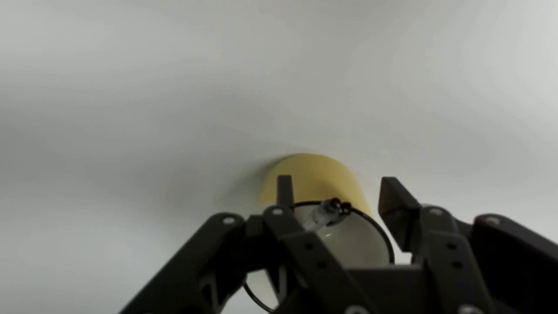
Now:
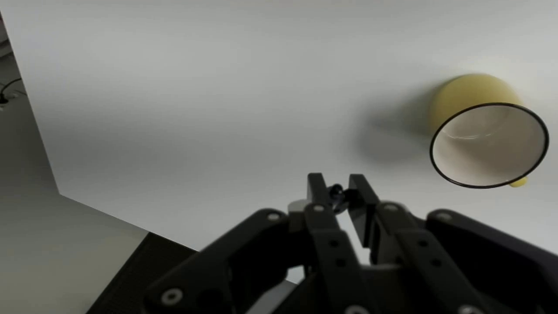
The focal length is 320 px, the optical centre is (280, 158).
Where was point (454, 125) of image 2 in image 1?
hidden
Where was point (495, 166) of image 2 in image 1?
hidden
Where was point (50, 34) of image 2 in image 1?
out of view
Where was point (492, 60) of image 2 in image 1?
[329, 141]
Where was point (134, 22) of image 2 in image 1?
out of view
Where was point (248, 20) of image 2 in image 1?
out of view
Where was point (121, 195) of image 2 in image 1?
out of view
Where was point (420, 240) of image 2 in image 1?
on the gripper
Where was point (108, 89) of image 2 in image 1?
out of view
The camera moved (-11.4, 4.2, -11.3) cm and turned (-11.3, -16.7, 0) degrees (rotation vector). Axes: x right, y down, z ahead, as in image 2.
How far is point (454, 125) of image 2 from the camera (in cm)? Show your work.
Match in image 1: hidden, so can't triangulate
Depth ≈ 38.1 cm
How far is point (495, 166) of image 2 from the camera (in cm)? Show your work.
Match in image 1: hidden, so can't triangulate
Depth ≈ 33.2 cm
